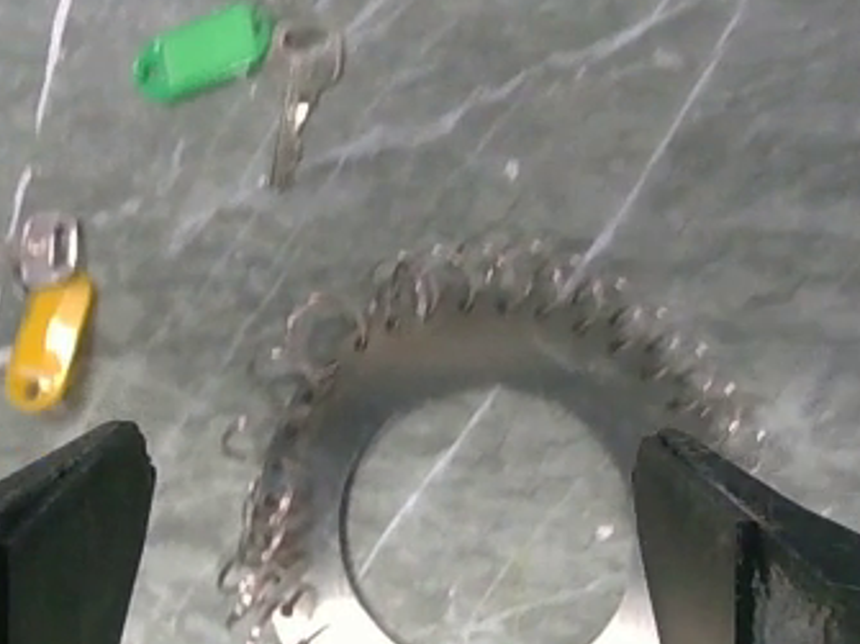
Would a block dropped immediately to the image-left of the yellow key seen at (x=55, y=327) crowd the space between the yellow key seen at (x=55, y=327) and the green key seen at (x=219, y=47)?
No.
Which way in the image would the green key seen at (x=219, y=47) need to slide to cover the yellow key seen at (x=55, y=327), right or left?
Left.
